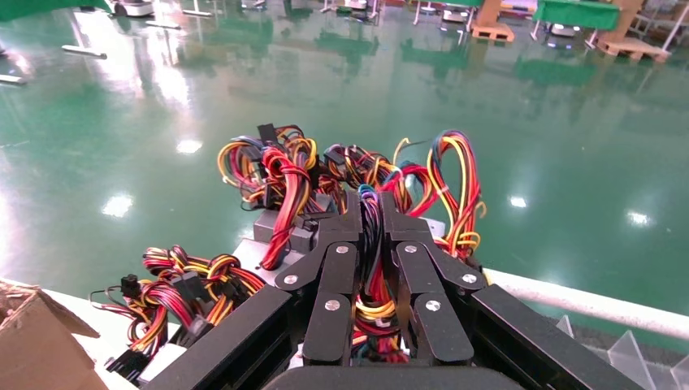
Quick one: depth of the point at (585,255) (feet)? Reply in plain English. Around 7 ft.
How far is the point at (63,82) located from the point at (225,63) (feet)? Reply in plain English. 5 ft or so.
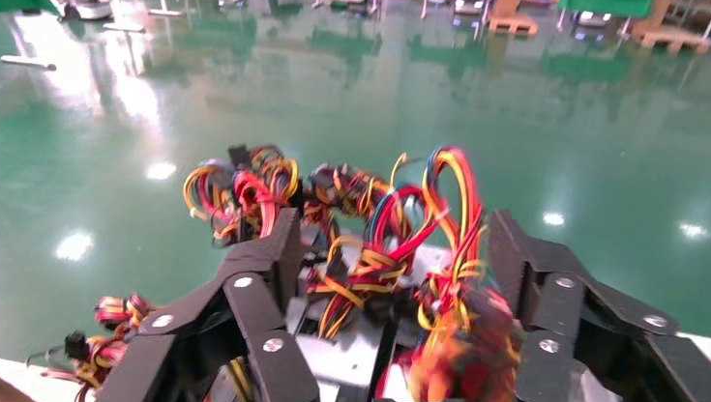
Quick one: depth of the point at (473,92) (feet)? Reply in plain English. Around 13 ft.
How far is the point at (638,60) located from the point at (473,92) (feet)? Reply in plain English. 8 ft or so.
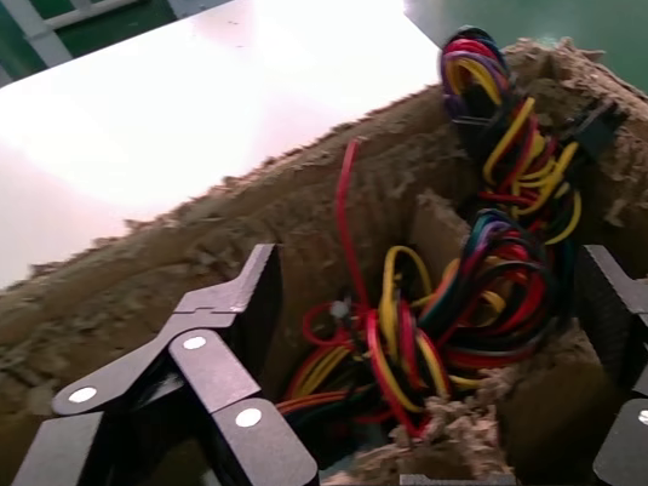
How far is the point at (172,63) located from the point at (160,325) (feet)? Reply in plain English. 2 ft or so.
